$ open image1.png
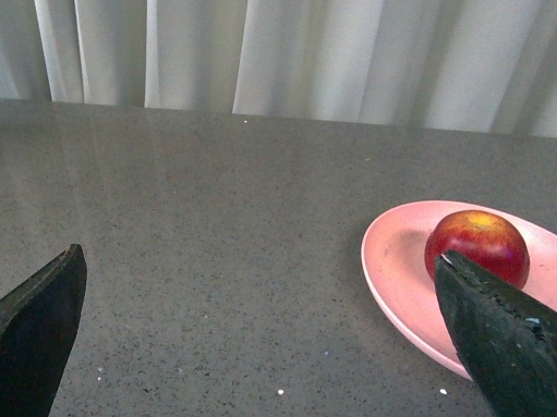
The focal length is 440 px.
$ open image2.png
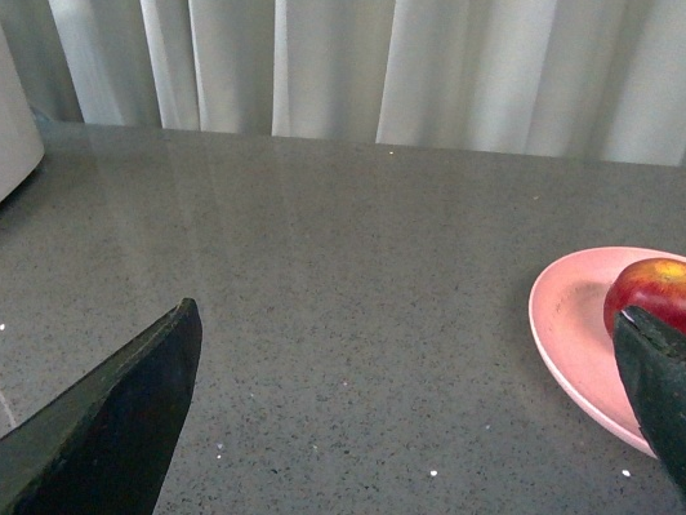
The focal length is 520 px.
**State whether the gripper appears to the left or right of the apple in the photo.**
left

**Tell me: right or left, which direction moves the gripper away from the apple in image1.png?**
left

